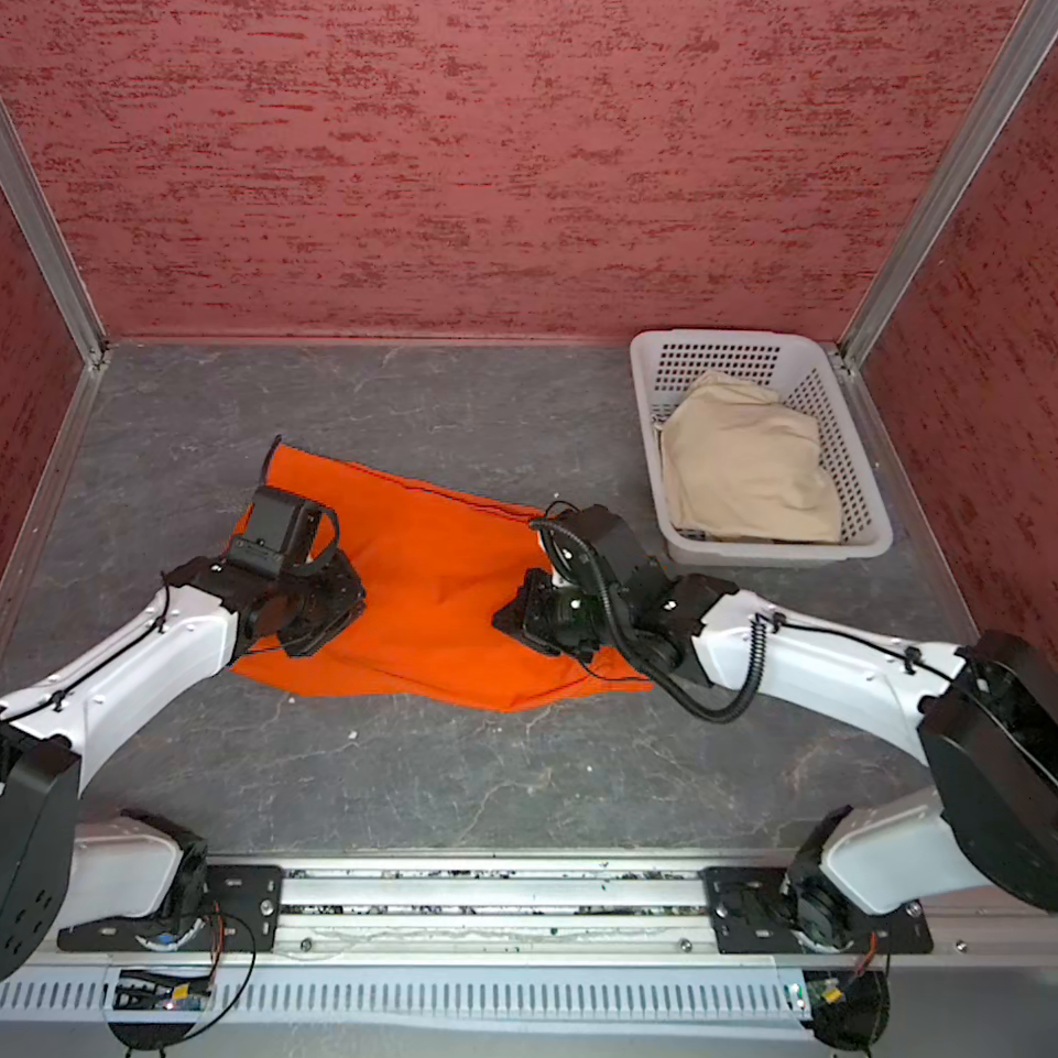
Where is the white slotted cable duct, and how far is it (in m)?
(56, 994), 0.714 m
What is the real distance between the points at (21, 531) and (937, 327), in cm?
127.6
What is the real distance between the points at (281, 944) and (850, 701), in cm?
56.4
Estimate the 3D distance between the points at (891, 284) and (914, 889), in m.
0.839
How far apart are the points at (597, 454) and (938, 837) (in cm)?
63.9
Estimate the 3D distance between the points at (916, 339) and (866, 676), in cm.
81.3
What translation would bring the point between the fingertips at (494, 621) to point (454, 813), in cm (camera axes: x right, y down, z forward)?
-4.5, 18.3, -5.0
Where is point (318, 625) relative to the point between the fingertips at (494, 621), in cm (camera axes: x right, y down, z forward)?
-17.8, -1.7, -8.6
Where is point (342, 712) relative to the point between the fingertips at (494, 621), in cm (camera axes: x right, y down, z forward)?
-16.7, 10.7, 2.3
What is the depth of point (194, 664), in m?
0.576
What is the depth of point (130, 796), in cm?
82.3
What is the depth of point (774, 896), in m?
0.758
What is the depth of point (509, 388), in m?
1.188
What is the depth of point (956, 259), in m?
1.054
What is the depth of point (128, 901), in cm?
59.9
